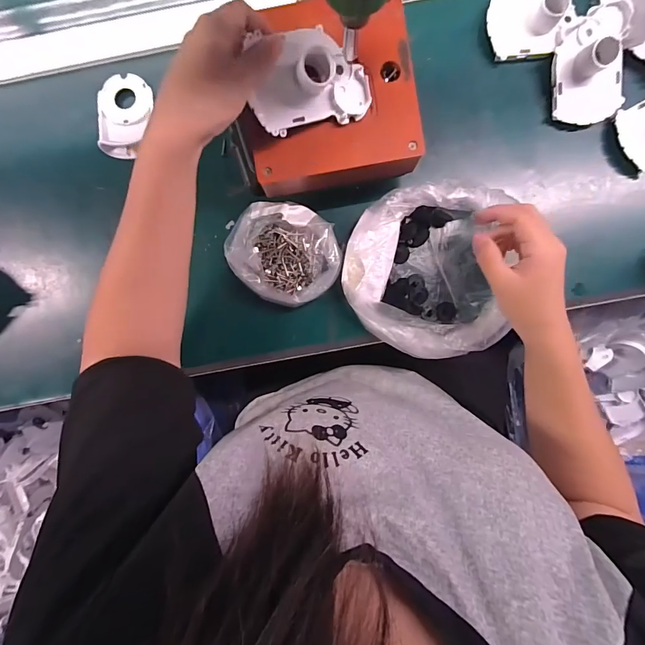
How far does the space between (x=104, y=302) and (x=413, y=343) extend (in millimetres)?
286

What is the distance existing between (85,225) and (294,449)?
348 millimetres

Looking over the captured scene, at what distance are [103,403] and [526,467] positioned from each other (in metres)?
0.322

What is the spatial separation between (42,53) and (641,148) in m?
0.905

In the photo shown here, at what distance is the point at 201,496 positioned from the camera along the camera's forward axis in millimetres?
233

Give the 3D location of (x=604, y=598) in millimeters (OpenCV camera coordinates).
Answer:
(162, 159, 214)

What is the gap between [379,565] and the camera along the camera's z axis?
0.212 m

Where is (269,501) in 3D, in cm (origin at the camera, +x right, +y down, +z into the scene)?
(-3.4, 11.3, 23.6)

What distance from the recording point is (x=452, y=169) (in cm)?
42.0

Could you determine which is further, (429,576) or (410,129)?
(410,129)

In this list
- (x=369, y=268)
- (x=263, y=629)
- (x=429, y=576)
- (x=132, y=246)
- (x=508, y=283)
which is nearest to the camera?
(x=263, y=629)

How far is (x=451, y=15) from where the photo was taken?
38.4 cm

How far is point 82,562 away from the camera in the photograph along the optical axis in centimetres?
19.0

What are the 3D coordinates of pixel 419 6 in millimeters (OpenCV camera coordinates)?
(100, -325, 384)

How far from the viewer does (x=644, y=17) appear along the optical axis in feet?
1.152

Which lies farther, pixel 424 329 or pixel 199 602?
pixel 424 329

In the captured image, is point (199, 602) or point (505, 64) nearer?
point (199, 602)

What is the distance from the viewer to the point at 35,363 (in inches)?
16.34

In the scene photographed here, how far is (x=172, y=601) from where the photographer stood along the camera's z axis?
17.7cm

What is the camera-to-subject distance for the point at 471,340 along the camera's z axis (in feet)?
1.243

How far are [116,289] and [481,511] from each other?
0.316 metres

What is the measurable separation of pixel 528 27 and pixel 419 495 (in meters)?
0.457

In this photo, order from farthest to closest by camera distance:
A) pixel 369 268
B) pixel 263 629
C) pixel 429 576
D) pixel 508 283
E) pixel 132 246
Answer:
pixel 369 268 → pixel 508 283 → pixel 132 246 → pixel 429 576 → pixel 263 629
